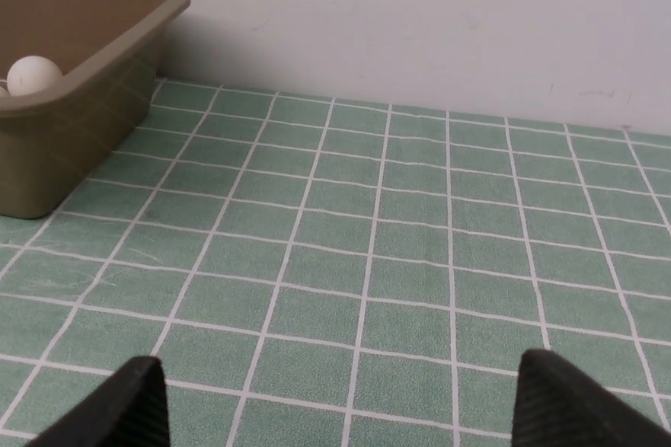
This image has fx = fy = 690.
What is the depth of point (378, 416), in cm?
31.1
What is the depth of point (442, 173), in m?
0.502
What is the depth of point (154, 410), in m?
0.107
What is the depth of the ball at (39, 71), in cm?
49.1
